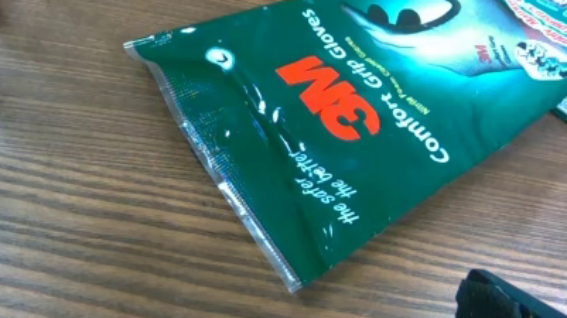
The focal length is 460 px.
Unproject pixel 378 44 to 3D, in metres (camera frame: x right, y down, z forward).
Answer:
(0.052, -0.065, 0.263)

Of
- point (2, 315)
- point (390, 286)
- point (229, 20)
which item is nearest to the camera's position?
point (2, 315)

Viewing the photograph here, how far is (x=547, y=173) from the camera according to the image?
0.926ft

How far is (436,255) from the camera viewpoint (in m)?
0.230

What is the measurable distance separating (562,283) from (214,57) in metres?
0.206

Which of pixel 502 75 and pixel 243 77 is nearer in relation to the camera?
pixel 243 77

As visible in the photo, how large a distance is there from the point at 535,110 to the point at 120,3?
22.5 cm

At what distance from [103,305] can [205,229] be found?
0.166 feet

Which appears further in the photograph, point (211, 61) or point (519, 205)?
point (519, 205)

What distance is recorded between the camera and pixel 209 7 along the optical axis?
0.836 feet

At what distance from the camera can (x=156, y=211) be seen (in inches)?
7.52

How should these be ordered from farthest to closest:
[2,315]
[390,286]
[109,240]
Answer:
1. [390,286]
2. [109,240]
3. [2,315]

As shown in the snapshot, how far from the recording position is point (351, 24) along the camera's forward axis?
268 mm

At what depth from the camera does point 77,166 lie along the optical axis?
188 millimetres

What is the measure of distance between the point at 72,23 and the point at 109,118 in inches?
2.33

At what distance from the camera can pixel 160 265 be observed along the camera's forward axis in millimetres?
182

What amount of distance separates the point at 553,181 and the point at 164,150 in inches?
8.66

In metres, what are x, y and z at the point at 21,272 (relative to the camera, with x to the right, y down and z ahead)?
(-0.098, 0.043, 0.163)

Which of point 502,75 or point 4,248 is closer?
point 4,248

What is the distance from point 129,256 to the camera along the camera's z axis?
179mm

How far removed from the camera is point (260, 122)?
0.701 ft

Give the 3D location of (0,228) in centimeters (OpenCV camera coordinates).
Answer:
(-10.9, 2.7, 16.6)

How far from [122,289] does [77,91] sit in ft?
0.307
